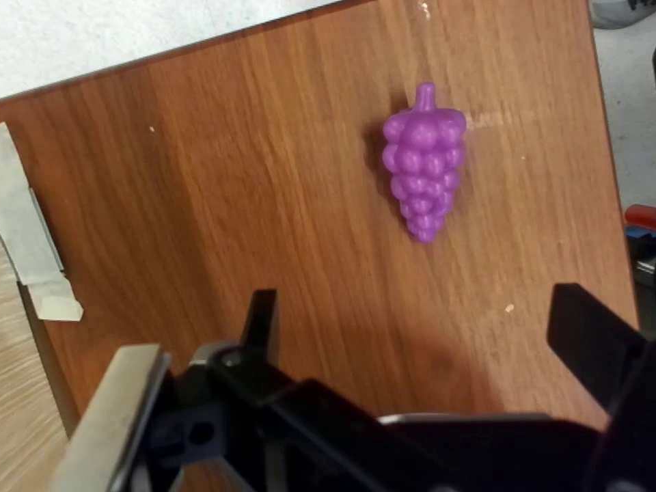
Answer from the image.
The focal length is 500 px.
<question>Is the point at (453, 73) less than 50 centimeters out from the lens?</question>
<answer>yes</answer>
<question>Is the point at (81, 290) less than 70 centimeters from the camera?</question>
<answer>yes</answer>
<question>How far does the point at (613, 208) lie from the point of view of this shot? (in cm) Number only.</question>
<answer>28.2</answer>
